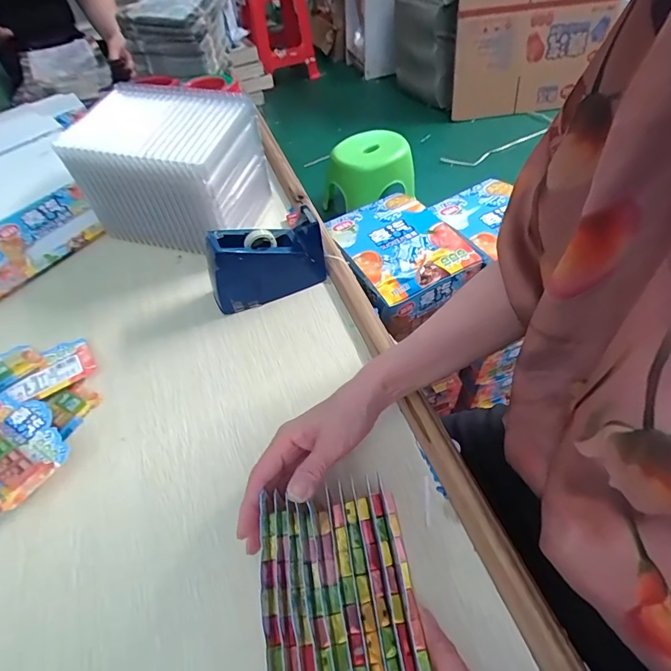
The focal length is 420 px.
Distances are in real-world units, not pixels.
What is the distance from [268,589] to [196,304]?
336 mm

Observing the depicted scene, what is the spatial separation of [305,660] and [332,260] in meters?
0.409

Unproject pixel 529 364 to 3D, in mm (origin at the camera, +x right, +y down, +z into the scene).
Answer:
(131, 20, 287)

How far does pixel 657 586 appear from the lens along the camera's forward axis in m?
0.203

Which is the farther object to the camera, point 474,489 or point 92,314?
point 92,314

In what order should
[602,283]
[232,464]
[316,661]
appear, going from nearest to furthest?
[602,283]
[316,661]
[232,464]

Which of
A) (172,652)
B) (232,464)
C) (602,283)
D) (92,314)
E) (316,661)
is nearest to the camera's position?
(602,283)

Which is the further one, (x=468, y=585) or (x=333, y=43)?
(x=333, y=43)

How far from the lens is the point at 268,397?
442mm

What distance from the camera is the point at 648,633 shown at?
206 millimetres

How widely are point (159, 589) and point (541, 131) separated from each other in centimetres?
223.0

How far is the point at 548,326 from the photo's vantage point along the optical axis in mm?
256

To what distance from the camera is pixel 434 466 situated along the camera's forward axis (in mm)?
379

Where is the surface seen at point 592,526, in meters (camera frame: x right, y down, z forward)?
(0.142, 0.106, 0.234)

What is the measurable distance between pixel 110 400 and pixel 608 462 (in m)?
0.444

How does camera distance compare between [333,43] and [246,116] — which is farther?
[333,43]

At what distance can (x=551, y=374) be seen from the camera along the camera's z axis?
28.1 centimetres

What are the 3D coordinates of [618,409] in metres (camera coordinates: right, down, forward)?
(0.134, 0.035, 0.200)

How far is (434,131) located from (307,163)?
603 mm

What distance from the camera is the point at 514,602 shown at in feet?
1.026

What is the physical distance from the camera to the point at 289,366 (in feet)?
1.506

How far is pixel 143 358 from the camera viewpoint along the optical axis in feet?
1.589

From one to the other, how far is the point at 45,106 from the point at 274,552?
0.740 metres
